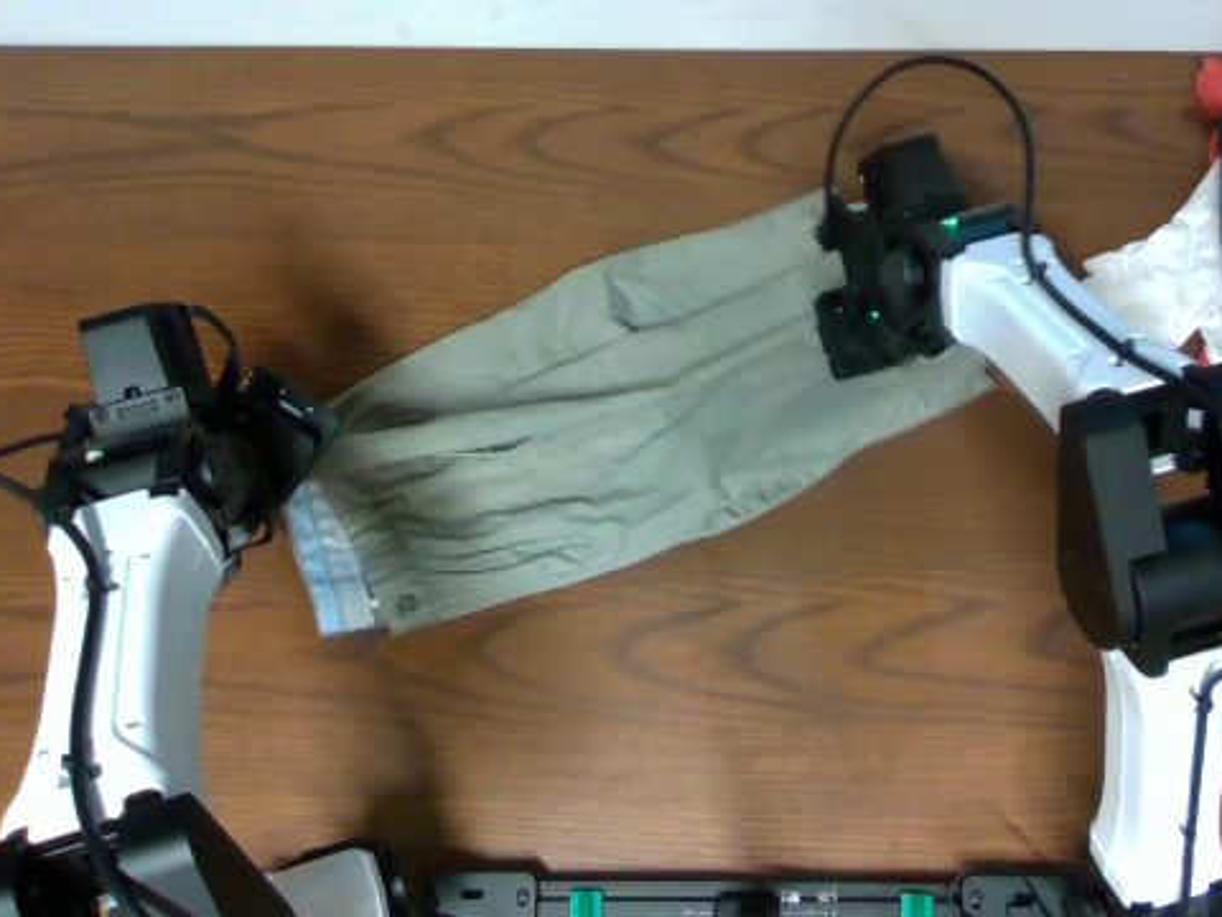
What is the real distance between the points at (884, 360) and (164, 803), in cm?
61.5
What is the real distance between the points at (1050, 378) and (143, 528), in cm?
44.8
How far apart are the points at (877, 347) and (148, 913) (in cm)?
62.8
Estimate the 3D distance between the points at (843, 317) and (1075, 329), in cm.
29.6
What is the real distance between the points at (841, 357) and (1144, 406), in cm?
34.5
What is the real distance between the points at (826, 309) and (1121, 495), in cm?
38.5
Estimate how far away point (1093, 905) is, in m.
0.70
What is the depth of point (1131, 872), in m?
0.66
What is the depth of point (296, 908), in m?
0.56
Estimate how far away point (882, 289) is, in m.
0.84
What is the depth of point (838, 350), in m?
0.88
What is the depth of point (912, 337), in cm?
83.5
